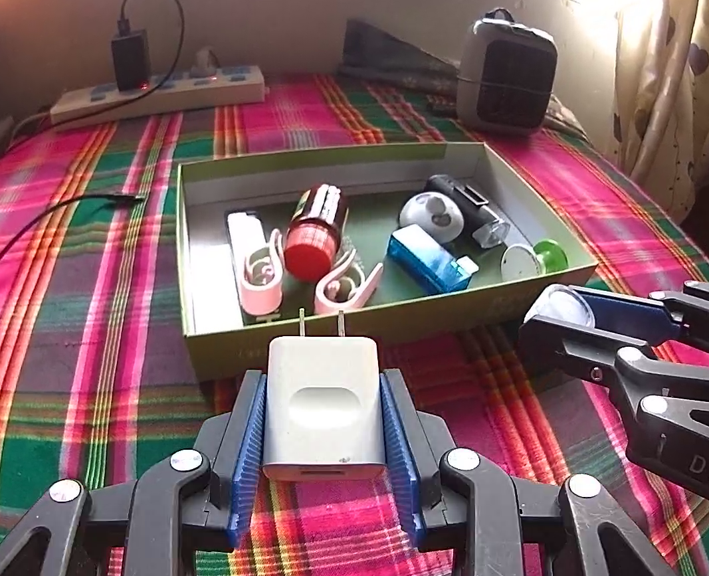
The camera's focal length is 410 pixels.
Which one is farther, camera-wise: the point at 53,246 or the point at 553,155?
a) the point at 53,246
b) the point at 553,155
-> b)
In three-dimensional space, how far apart are the point at 553,155 and the point at 329,333?
a) 110cm
b) 66cm
c) 24cm
d) 40cm
-> d)
I'm wondering how far the point at 53,246 is from the point at 300,531.
a) 24cm
b) 204cm
c) 49cm
d) 100cm
-> a)
